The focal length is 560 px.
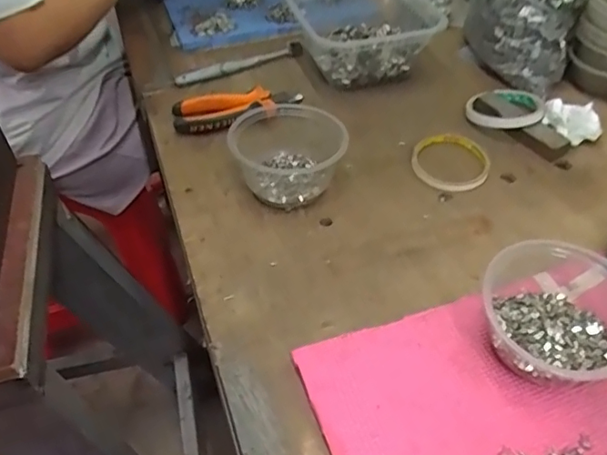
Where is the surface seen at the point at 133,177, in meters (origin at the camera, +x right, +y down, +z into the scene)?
(-0.296, -0.086, 0.969)

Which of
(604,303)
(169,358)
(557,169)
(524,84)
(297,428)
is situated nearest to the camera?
(297,428)

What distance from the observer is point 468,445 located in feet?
1.268

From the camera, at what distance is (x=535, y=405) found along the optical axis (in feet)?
1.329

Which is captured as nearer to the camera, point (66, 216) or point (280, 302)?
point (280, 302)

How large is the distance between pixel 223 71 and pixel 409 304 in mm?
413

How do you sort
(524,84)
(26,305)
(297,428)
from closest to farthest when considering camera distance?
(297,428) < (26,305) < (524,84)

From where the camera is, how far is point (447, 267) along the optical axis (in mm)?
505

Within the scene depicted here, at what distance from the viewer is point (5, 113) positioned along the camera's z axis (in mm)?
856

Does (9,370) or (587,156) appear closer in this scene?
(9,370)

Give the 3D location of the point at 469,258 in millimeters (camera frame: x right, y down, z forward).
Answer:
(152, 29, 512)

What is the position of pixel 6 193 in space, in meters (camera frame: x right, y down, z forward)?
(-0.331, -0.038, 0.621)

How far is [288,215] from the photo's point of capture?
0.555 meters

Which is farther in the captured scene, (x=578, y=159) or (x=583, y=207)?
(x=578, y=159)

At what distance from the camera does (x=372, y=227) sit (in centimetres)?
53.6

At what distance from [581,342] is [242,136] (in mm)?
375

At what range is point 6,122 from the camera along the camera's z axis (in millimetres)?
856

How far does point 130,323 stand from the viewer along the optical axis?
910 mm

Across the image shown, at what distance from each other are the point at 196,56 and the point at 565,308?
1.849 feet

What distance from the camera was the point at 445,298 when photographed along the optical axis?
18.89 inches

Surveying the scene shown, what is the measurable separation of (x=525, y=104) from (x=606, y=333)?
0.356 m

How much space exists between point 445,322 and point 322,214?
16.6 centimetres

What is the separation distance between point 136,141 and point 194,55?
22.8 centimetres
